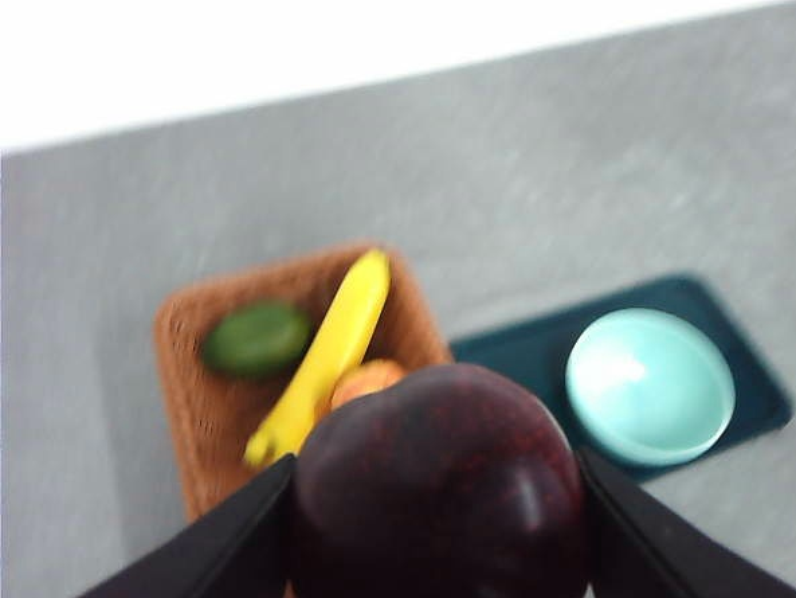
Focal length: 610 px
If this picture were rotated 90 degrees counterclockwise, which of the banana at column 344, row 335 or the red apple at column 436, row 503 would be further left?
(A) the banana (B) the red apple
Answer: A
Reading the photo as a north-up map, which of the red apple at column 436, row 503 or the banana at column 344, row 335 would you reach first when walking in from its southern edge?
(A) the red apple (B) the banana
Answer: A
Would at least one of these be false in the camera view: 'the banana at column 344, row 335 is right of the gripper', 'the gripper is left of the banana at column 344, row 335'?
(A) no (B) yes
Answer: B
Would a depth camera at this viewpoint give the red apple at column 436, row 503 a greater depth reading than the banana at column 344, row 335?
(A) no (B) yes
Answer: A
